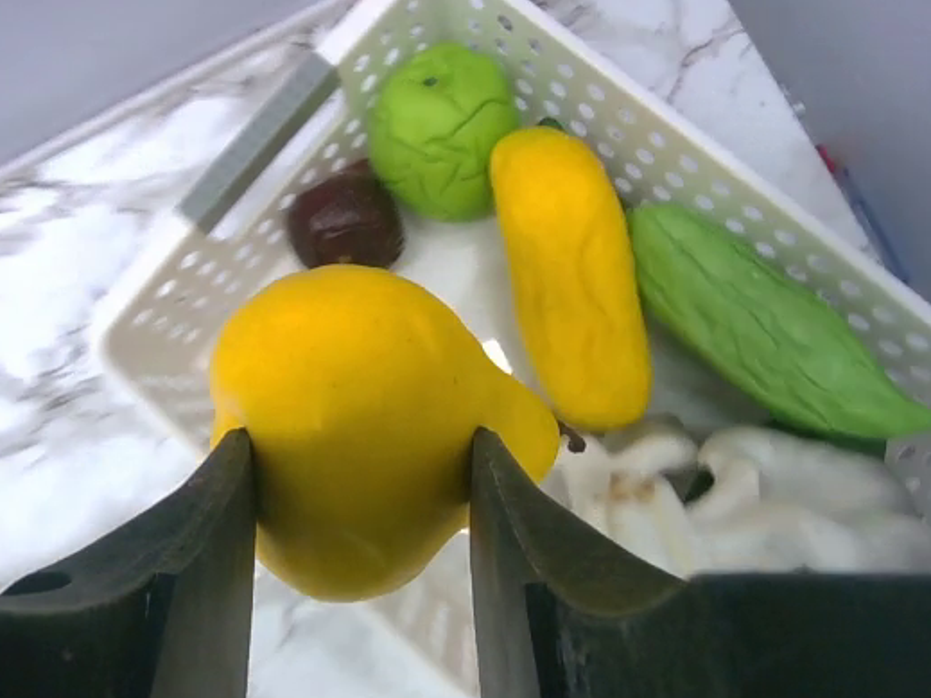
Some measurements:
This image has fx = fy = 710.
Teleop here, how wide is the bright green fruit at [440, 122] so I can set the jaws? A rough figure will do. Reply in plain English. It's about 0.05m across.
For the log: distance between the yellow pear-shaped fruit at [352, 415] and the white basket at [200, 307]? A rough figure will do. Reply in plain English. Around 0.20m, point to point.
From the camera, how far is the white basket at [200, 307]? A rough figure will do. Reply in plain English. Roughly 0.31m.
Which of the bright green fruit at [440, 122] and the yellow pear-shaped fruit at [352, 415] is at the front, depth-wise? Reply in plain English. The yellow pear-shaped fruit sits closer.
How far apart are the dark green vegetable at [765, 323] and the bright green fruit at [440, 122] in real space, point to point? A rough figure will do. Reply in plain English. Roughly 0.14m in a straight line.
